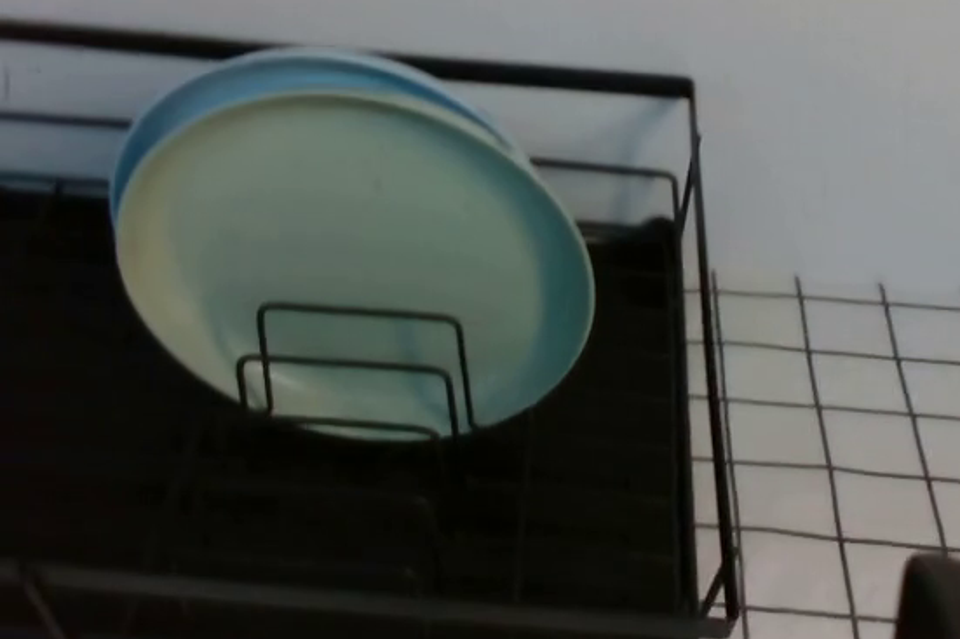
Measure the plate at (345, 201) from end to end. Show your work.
Actual size ≈ 19.1 cm
Edges: (117, 248), (592, 281)
Size in the image = √((592 − 117)² + (281 − 248)²) = 476 px
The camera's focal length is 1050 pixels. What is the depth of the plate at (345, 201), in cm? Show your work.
Distance = focal length × actual size ÷ size in the image = 1050 × 19.1 ÷ 476 = 42.1 cm
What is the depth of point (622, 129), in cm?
55.2
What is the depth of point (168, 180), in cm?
41.5
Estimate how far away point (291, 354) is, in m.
0.48
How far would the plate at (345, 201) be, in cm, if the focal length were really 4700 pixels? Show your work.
Distance = focal length × actual size ÷ size in the image = 4700 × 19.1 ÷ 476 = 188.6 cm
